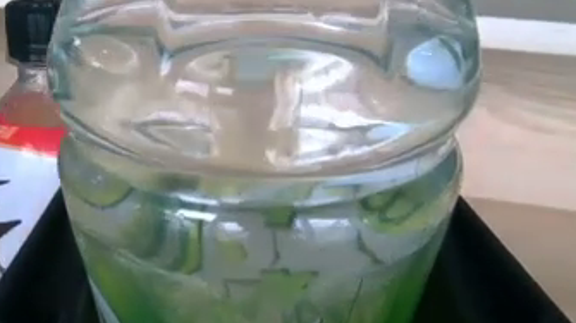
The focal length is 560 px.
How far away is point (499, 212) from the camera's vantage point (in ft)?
1.605

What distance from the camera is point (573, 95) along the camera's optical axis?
46.5 cm

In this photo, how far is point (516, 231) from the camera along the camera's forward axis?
0.466 meters

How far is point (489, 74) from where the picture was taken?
46.5cm

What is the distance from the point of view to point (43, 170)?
0.152 metres

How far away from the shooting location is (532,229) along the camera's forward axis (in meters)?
0.468

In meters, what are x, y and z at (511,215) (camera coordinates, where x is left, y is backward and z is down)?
(-0.178, -0.485, 0.044)

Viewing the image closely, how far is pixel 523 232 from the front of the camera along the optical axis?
0.465 meters

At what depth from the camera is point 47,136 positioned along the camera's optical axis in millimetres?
153

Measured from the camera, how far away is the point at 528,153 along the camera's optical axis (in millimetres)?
489
